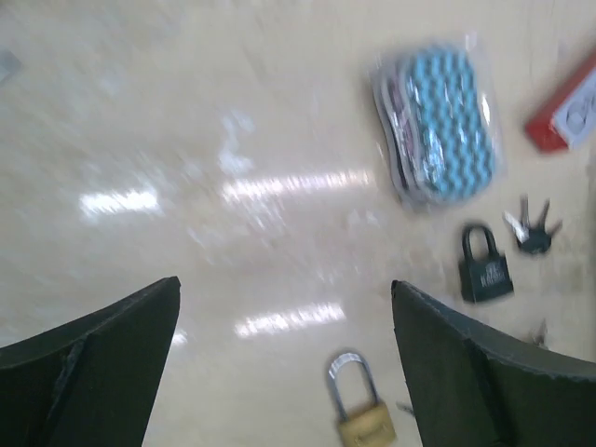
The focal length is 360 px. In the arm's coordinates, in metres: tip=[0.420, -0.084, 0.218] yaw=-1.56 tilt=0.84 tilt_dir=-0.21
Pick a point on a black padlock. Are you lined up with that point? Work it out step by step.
Black padlock: pixel (485, 277)
Where the gripper would land if lowered vertically: (239, 244)
Offset right in the image ≈ 0.267 m
Offset up in the image ≈ -0.039 m
Image right, in the arm's axes = (cos(yaw), sin(yaw)) = (cos(-1.56), sin(-1.56)) = (0.011, -1.000)
Image up, in the arm's axes = (-sin(yaw), cos(yaw)) = (1.000, 0.011)
Move = offset right × image right + offset up × image up = 0.267 × (0.011, -1.000) + (-0.039) × (1.000, 0.011) = (-0.036, -0.267) m
Goal = tip + move = (0.420, -0.084) + (-0.036, -0.267) = (0.384, -0.351) m
Length of the move = √((-0.036)² + (-0.267)²) = 0.269 m
Lined up (within 0.02 m)? 0.269 ≥ 0.02, so no
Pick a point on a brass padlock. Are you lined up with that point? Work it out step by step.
Brass padlock: pixel (367, 427)
Where the gripper would land if lowered vertically: (239, 244)
Offset right in the image ≈ 0.132 m
Offset up in the image ≈ -0.195 m
Image right, in the arm's axes = (cos(yaw), sin(yaw)) = (cos(-1.56), sin(-1.56)) = (0.011, -1.000)
Image up, in the arm's axes = (-sin(yaw), cos(yaw)) = (1.000, 0.011)
Move = offset right × image right + offset up × image up = 0.132 × (0.011, -1.000) + (-0.195) × (1.000, 0.011) = (-0.194, -0.134) m
Goal = tip + move = (0.420, -0.084) + (-0.194, -0.134) = (0.226, -0.218) m
Length of the move = √((-0.194)² + (-0.134)²) = 0.236 m
Lined up (within 0.02 m)? 0.236 ≥ 0.02, so no
